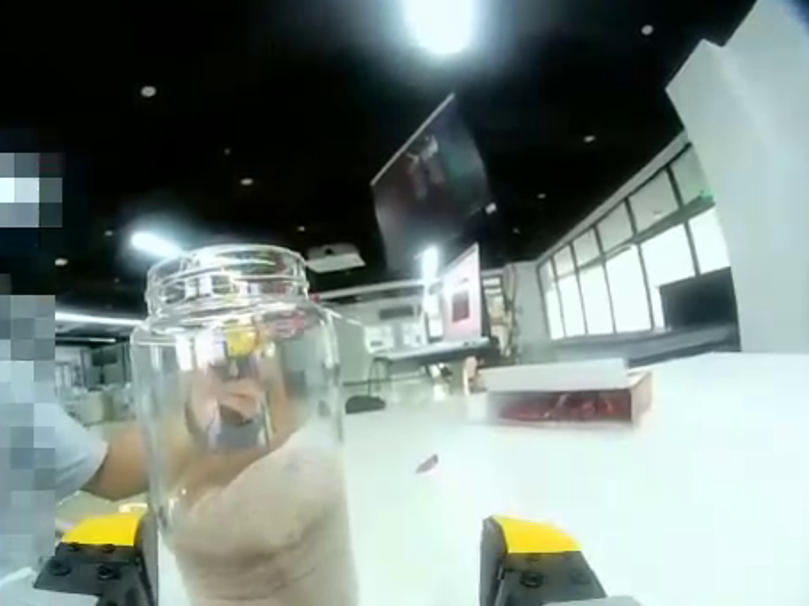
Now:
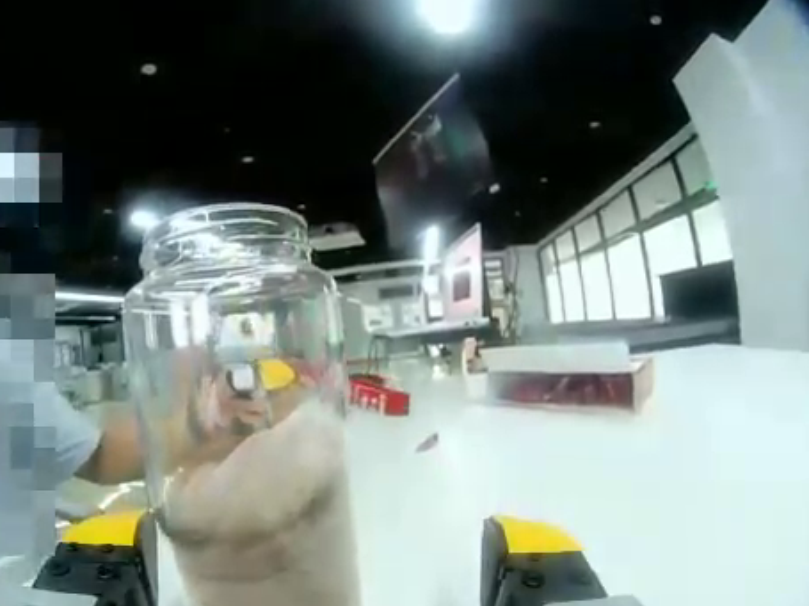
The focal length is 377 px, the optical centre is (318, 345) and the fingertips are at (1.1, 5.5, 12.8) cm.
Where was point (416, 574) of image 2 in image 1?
[416, 592]
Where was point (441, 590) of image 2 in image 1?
out of view
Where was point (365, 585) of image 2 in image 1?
[364, 603]
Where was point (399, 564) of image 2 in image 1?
[398, 582]
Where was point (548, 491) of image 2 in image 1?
[546, 508]
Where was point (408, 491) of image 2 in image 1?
[407, 511]
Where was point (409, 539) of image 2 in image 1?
[409, 558]
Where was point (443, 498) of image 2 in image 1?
[442, 517]
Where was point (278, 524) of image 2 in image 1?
[280, 545]
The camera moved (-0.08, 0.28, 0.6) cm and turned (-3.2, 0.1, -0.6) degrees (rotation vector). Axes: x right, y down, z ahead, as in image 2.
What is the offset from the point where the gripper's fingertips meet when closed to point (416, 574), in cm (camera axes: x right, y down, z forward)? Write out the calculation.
Match in image 1: (416, 592)
Lens distortion: too large to triangulate
Estimated depth: about 16.4 cm
Right of the camera: about 5.1 cm
Down from the camera: about 11.9 cm
From the fingertips = (right, down, depth) - fingertips = (5.1, 11.9, 16.4) - (1.1, 5.5, 12.8) = (4.0, 6.4, 3.6) cm
Would the fingertips close on that exact spot? no
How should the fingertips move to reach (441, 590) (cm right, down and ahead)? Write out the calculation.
Match in image 1: out of view, so can't triangulate
Estimated depth: about 14.6 cm
Right of the camera: about 5.9 cm
Down from the camera: about 11.8 cm
From the fingertips = (right, down, depth) - fingertips = (5.9, 11.8, 14.6) - (1.1, 5.5, 12.8) = (4.8, 6.3, 1.8) cm
Would the fingertips close on that exact spot? no
